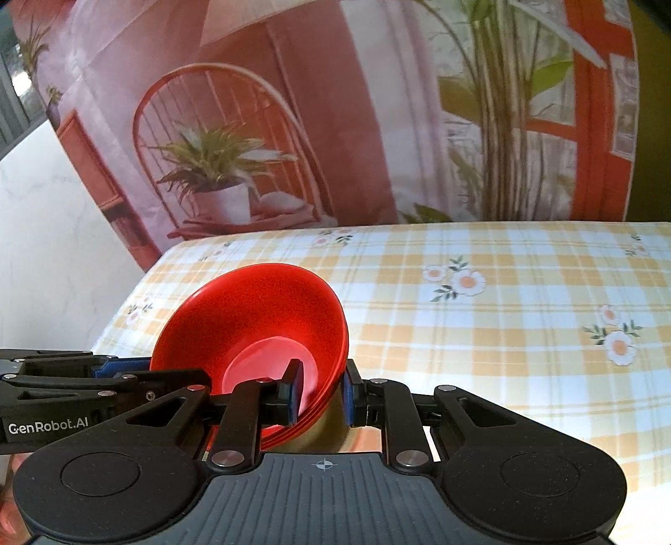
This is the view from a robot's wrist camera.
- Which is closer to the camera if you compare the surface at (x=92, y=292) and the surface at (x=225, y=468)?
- Comparing the surface at (x=92, y=292) with the surface at (x=225, y=468), the nearer to the camera is the surface at (x=225, y=468).
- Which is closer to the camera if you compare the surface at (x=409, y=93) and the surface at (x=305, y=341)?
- Comparing the surface at (x=409, y=93) with the surface at (x=305, y=341), the nearer to the camera is the surface at (x=305, y=341).
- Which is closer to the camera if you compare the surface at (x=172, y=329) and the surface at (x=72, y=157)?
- Comparing the surface at (x=172, y=329) with the surface at (x=72, y=157), the nearer to the camera is the surface at (x=172, y=329).
